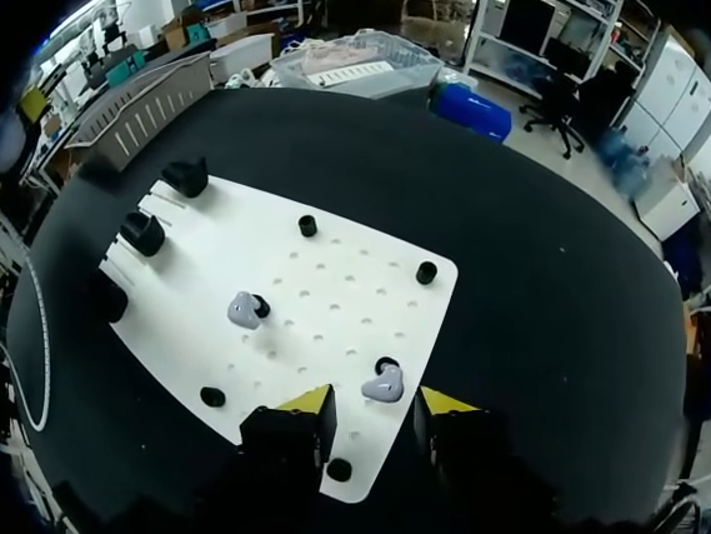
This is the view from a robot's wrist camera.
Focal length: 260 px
- distance from camera to the point at (517, 121): 165.2 centimetres.
- viewer distance to the point at (315, 68): 63.4 centimetres.
- further back: the point at (484, 93) or the point at (369, 234): The point at (484, 93).
- camera range to the point at (261, 91): 30.7 centimetres.
- viewer distance to the point at (151, 261): 16.9 centimetres.
- depth reading for the point at (250, 215): 18.3 centimetres.
